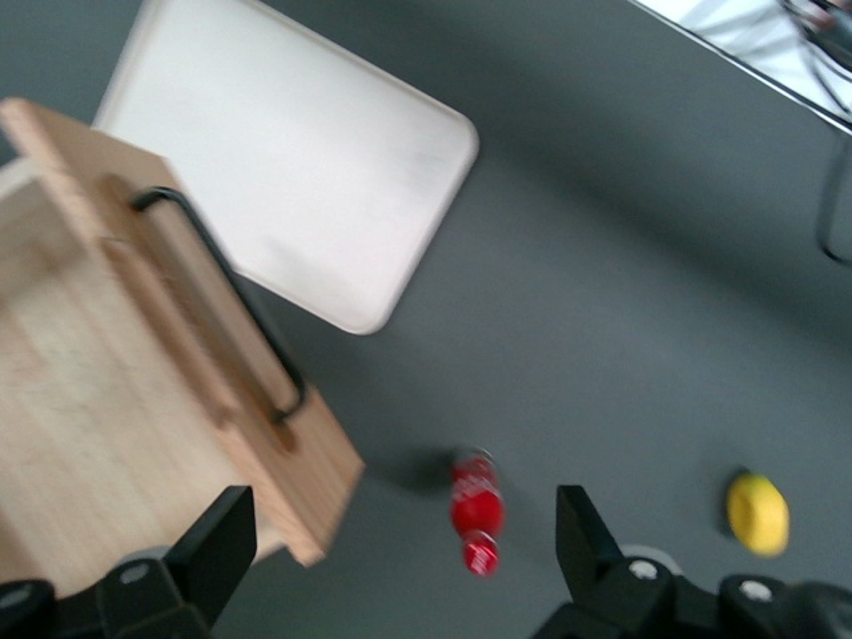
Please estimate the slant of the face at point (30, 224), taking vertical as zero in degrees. 14 degrees.
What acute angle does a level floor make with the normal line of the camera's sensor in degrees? 82 degrees.
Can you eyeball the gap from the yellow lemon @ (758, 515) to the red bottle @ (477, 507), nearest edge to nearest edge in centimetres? 28 cm.
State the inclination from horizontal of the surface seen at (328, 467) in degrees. 88 degrees.
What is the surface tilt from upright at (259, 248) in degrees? 90 degrees.
